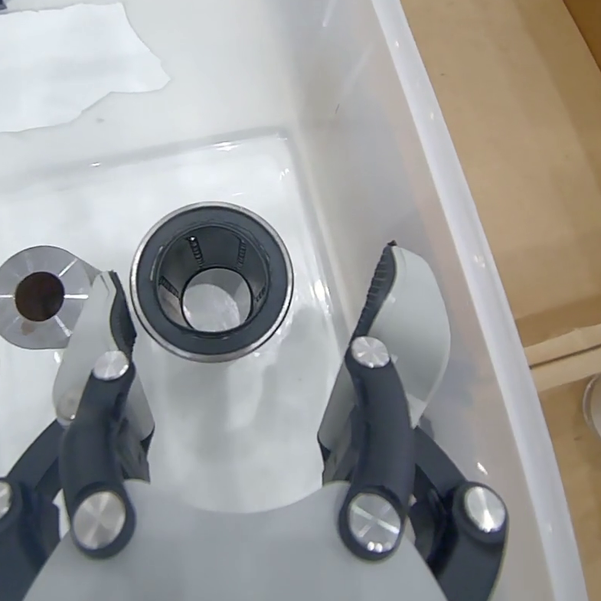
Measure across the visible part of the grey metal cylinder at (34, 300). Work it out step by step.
True size ≈ 3.8 cm
Edge pixels: (14, 345), (58, 247)
Size in the image = sqrt((58 - 14)^2 + (345 - 247)^2) = 107 px
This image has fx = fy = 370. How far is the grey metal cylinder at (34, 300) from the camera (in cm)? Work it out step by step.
Distance from the camera = focal length * true size / size in the image = 370 * 3.8 / 107 = 13.1 cm
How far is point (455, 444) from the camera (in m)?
0.11
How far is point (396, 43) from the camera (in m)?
0.10
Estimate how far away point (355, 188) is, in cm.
14.8
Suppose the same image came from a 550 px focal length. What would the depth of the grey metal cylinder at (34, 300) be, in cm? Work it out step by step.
Distance from the camera = focal length * true size / size in the image = 550 * 3.8 / 107 = 19.5 cm
